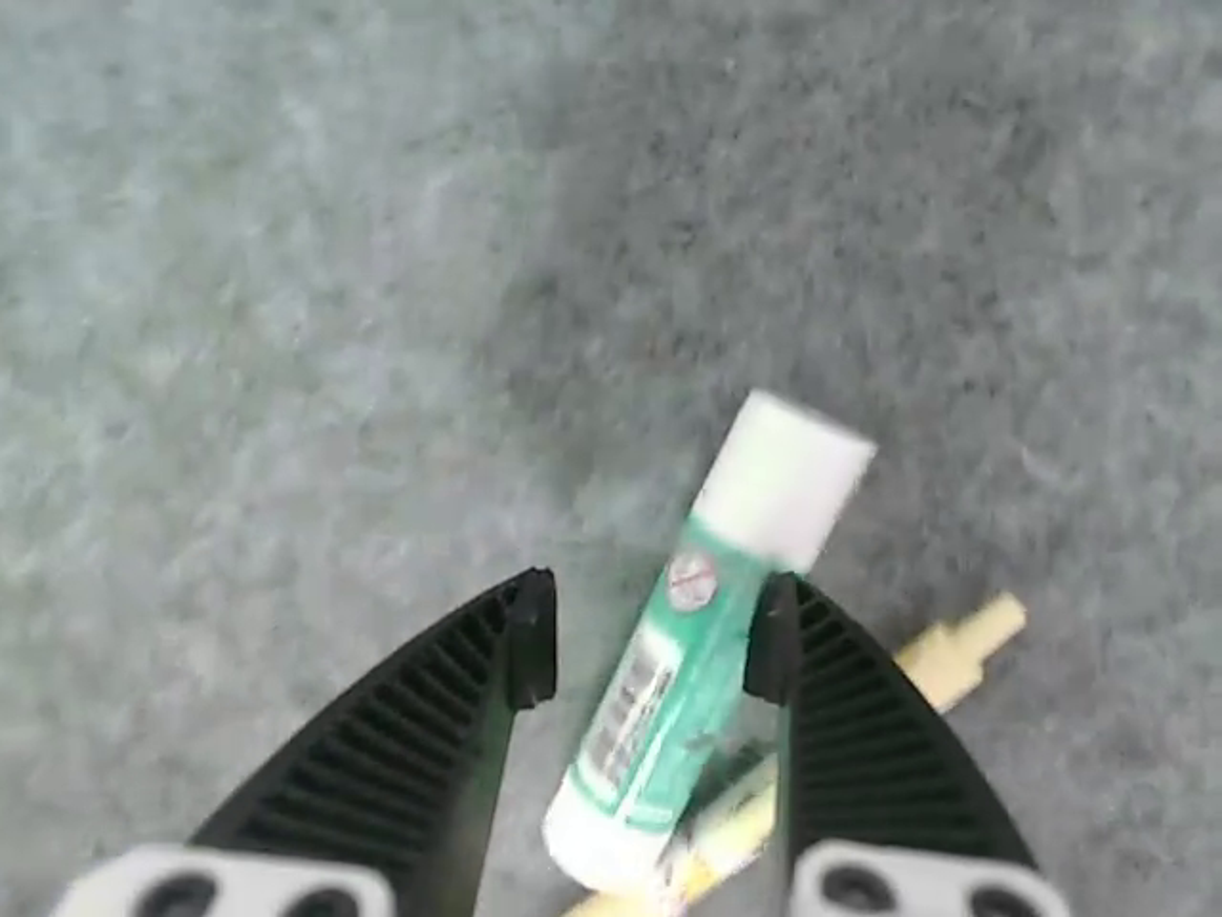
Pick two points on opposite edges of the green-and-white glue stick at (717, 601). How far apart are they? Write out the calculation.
Real size ≈ 8.6 cm
Opposite edges: (574, 877), (816, 413)
Apparent size = sqrt((816 - 574)^2 + (877 - 413)^2) = 523 px
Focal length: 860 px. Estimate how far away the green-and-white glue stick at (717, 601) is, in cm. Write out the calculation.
Distance = focal length * real size / apparent size = 860 * 8.6 / 523 = 14.1 cm
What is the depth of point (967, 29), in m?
0.127
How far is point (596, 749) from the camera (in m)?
0.142
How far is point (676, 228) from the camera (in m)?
0.135
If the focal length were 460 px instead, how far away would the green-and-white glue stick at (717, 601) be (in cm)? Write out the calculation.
Distance = focal length * real size / apparent size = 460 * 8.6 / 523 = 7.6 cm
